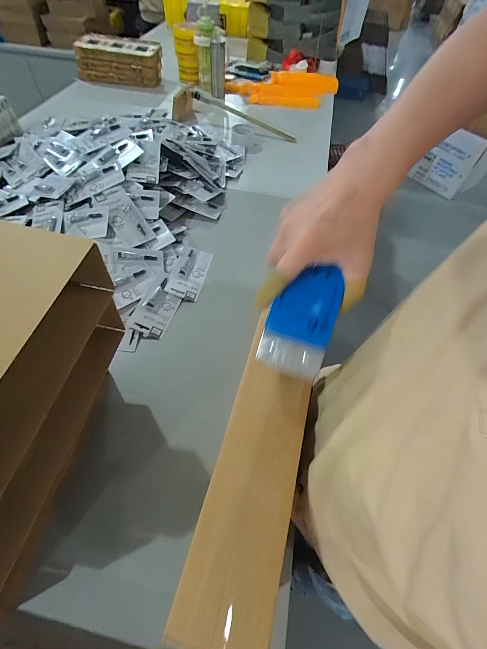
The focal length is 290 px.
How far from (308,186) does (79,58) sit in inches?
45.01

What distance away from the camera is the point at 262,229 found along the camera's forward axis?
32.41 inches

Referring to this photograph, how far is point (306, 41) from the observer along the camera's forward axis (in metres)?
1.557

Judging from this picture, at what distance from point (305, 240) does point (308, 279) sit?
0.119ft

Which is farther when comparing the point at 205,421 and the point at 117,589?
the point at 205,421

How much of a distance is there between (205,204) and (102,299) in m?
0.584

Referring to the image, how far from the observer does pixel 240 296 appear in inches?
28.06

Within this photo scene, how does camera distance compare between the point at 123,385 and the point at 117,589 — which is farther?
the point at 123,385

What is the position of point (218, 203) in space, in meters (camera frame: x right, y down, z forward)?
(-0.075, -0.363, 0.878)

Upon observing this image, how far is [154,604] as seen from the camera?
0.392 metres

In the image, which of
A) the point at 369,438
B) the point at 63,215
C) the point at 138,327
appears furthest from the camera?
the point at 63,215

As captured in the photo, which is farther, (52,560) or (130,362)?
(130,362)

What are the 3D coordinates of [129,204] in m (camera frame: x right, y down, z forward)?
(-0.278, -0.293, 0.717)

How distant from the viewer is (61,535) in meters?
0.428

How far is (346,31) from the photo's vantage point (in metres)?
1.806

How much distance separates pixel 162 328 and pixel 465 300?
0.539m

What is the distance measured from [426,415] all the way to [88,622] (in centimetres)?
49.7

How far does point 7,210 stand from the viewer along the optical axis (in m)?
0.717

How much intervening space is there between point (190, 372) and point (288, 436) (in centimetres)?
32.7

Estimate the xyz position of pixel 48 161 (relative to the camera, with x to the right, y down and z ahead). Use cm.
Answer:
(-51.8, -43.2, 77.8)

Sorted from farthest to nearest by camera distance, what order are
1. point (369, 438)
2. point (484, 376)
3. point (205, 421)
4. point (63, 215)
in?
point (63, 215) > point (205, 421) > point (369, 438) > point (484, 376)

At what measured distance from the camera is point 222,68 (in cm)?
129.7

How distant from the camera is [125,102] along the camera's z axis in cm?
135.7
